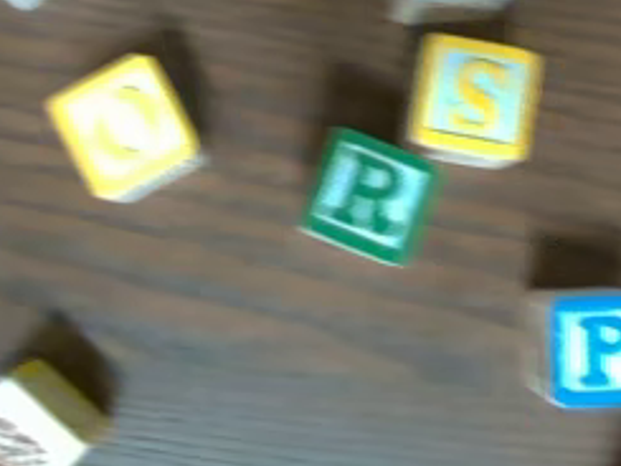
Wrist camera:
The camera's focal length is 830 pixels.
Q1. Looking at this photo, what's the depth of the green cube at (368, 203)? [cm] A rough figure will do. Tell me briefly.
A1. About 22 cm from the camera.

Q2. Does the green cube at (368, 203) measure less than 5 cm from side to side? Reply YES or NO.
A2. YES

